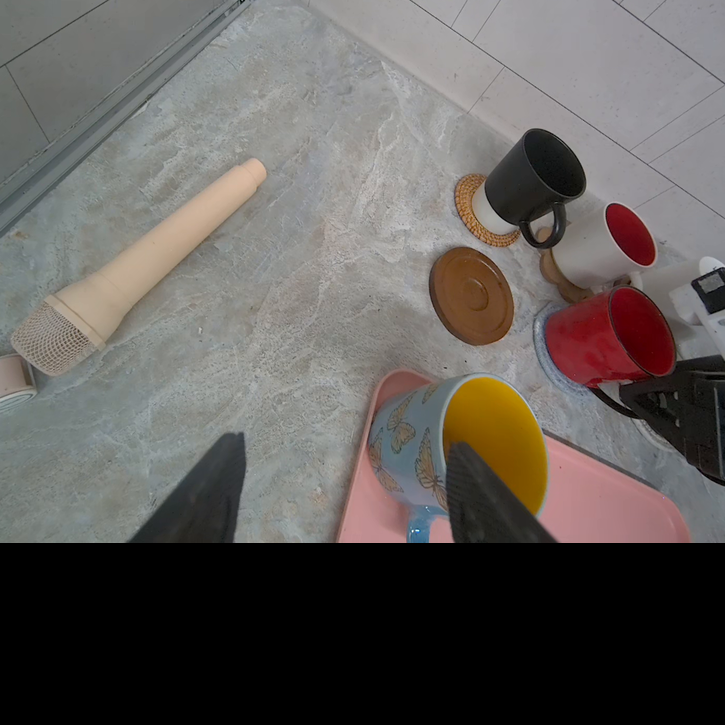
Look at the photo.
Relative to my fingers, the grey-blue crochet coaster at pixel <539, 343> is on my right.
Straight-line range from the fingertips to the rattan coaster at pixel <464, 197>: 0.432 m.
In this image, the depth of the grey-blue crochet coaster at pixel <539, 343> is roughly 0.419 m.
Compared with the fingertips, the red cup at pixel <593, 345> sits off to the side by 0.261 m to the right.
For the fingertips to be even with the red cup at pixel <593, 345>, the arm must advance 0.219 m.
